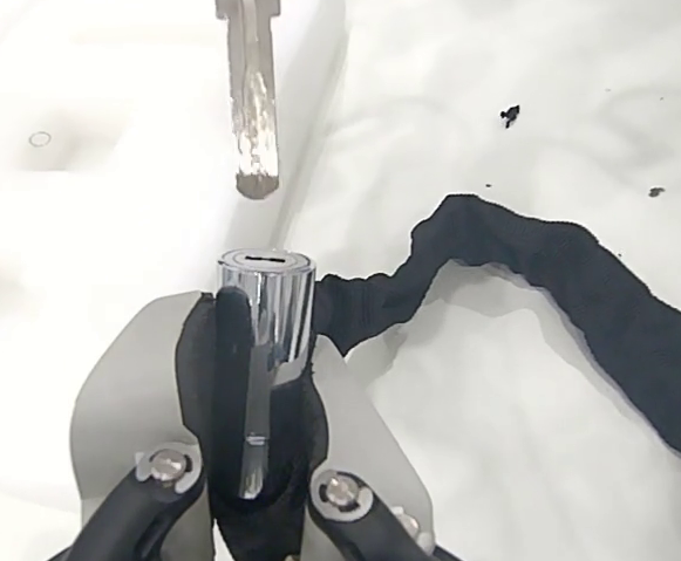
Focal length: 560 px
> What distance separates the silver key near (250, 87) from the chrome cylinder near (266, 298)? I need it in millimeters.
About 38 millimeters
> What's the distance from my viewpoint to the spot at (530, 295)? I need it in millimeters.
About 226 millimeters
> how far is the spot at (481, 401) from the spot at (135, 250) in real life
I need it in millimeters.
About 140 millimeters
